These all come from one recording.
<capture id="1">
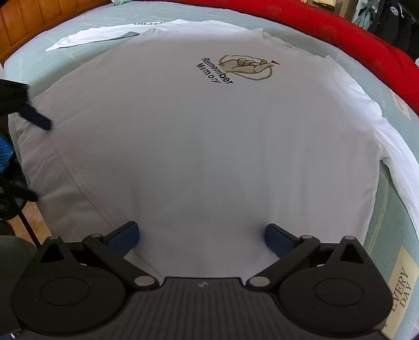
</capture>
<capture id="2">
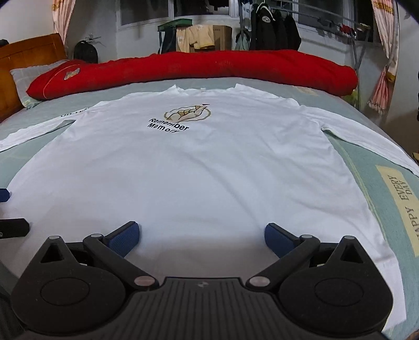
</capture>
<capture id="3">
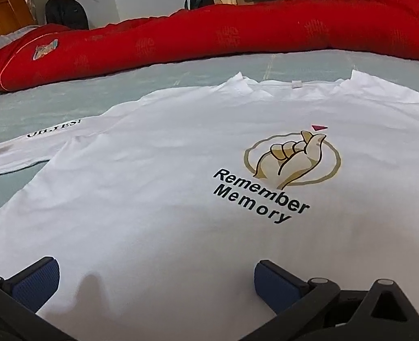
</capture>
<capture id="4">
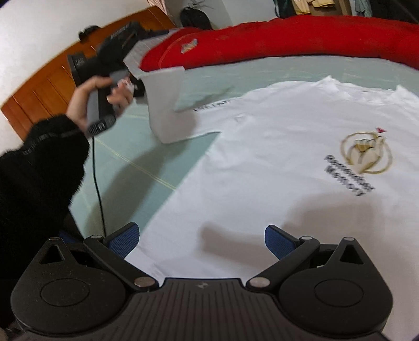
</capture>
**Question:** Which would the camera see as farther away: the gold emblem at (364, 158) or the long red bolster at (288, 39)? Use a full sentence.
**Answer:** In terms of distance to the camera, between the gold emblem at (364, 158) and the long red bolster at (288, 39) the larger belongs to the long red bolster.

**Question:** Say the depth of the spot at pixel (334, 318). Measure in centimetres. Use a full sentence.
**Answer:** From the lens, the spot at pixel (334, 318) is about 3.4cm away.

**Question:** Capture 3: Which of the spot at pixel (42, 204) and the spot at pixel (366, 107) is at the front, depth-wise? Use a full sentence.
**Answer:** Of the spot at pixel (42, 204) and the spot at pixel (366, 107), the lower depth value goes to the spot at pixel (42, 204).

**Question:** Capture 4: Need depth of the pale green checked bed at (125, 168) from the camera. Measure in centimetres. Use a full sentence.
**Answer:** Along the camera's viewing axis, the pale green checked bed at (125, 168) is 40.7cm out.

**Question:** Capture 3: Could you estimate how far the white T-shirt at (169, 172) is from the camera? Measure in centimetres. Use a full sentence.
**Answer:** The estimated depth of the white T-shirt at (169, 172) from the camera is 24.2cm.

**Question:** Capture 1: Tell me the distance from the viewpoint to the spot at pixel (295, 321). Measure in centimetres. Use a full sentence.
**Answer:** The picture puts the spot at pixel (295, 321) at a depth of 3.7cm.

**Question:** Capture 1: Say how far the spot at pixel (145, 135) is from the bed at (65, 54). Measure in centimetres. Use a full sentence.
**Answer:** The straight-line distance between the spot at pixel (145, 135) and the bed at (65, 54) is 39.3cm.

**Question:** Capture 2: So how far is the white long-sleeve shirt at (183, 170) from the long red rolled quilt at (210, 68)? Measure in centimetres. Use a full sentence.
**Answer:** The straight-line distance between the white long-sleeve shirt at (183, 170) and the long red rolled quilt at (210, 68) is 60.0cm.

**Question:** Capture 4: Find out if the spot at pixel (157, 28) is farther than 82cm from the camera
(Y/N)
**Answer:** Y

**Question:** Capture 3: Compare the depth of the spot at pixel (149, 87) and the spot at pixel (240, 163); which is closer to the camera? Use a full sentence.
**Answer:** For the spot at pixel (149, 87) versus the spot at pixel (240, 163), closer to the camera is the spot at pixel (240, 163).

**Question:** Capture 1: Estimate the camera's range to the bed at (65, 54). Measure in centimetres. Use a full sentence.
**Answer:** The distance from the camera to the bed at (65, 54) is 30.1cm.

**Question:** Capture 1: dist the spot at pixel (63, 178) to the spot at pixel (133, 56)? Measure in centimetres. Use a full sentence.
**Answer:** The Euclidean distance from the spot at pixel (63, 178) to the spot at pixel (133, 56) measures 22.5cm.

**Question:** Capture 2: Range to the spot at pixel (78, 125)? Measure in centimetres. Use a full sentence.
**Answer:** The z-distance from the camera to the spot at pixel (78, 125) is 31.5cm.

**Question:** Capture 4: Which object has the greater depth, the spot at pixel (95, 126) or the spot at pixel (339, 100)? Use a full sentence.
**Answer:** Ranking the spot at pixel (95, 126) and the spot at pixel (339, 100) by depth, the farther comes out as the spot at pixel (339, 100).

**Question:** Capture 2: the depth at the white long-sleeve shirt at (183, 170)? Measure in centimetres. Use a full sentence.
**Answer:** The camera's distance to the white long-sleeve shirt at (183, 170) comes out to 19.3cm.

